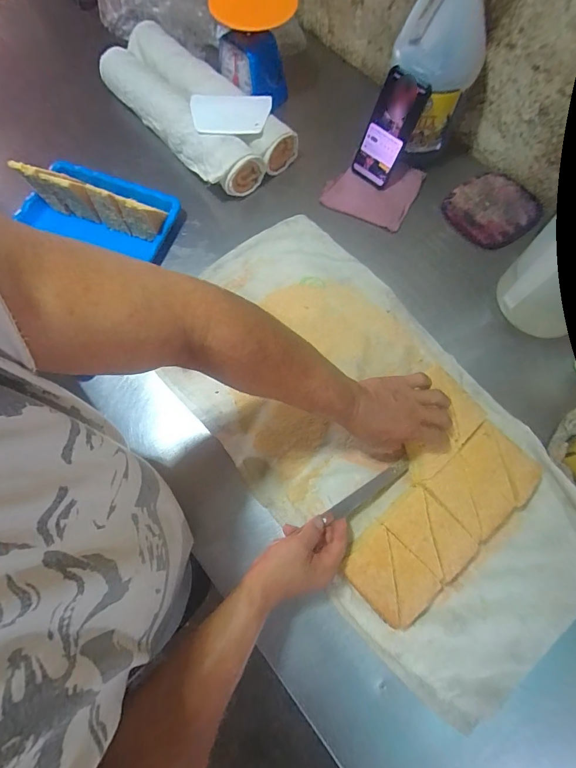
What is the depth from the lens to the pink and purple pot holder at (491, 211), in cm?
66.8
